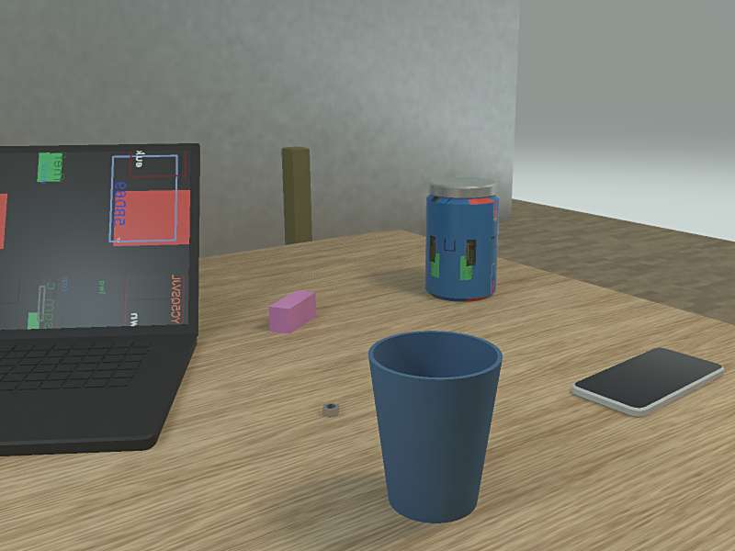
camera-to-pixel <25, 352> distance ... 740 millimetres
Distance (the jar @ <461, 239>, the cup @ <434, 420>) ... 471 millimetres
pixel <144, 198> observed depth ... 822 millimetres
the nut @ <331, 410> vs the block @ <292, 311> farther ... the block
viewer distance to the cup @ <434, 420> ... 453 millimetres
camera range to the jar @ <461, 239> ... 900 millimetres
